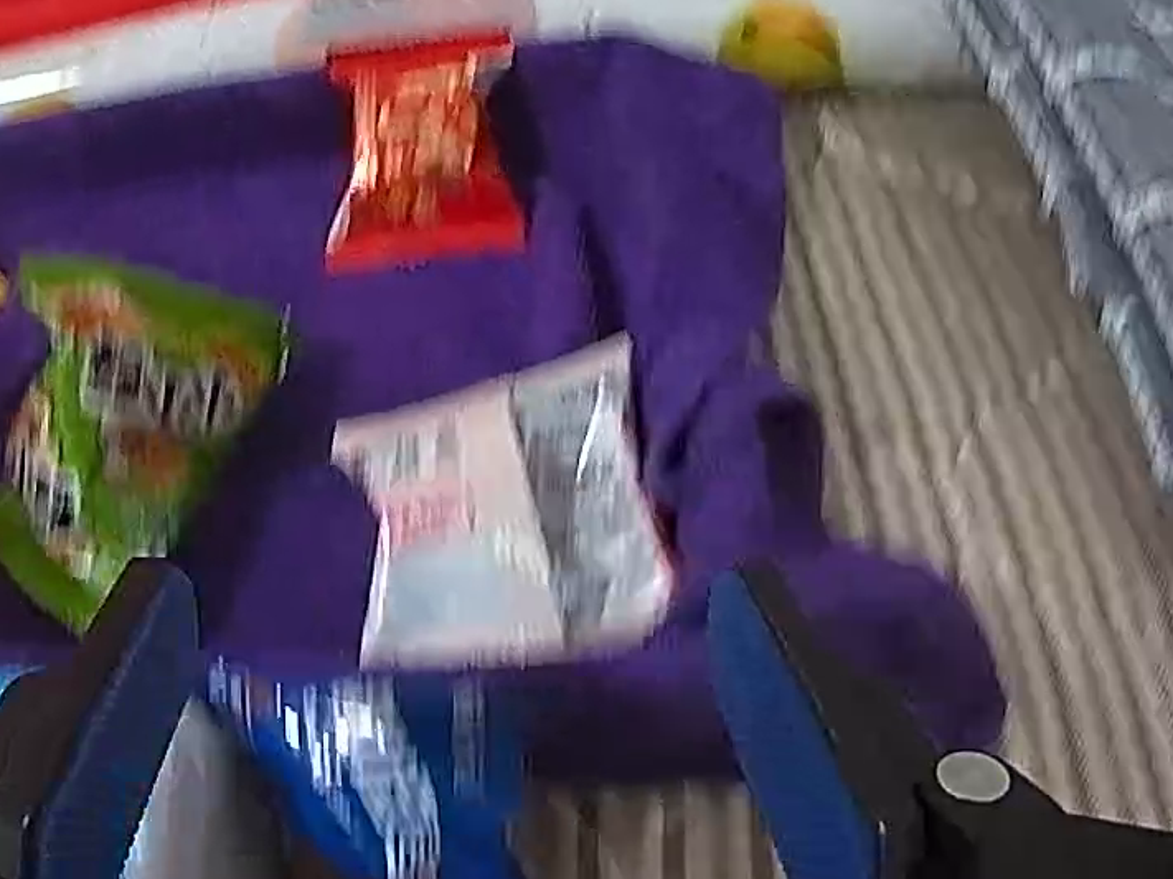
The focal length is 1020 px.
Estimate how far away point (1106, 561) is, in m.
0.183
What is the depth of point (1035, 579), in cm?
18.5
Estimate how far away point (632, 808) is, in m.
0.168
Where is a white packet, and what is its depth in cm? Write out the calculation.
Location: (504, 493)
Edge pixels: (377, 538), (641, 487)
Apparent size = sqrt((641 - 377)^2 + (538 - 487)^2) = 269 px
True size: about 5.2 cm
Depth = focal length * true size / apparent size = 1020 * 5.2 / 269 = 19.7 cm
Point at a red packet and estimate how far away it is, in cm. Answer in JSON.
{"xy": [421, 164], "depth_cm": 28.2}
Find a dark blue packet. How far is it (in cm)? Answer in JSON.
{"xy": [388, 807], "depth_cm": 13.6}
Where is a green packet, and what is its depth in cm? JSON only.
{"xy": [132, 411], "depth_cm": 20.4}
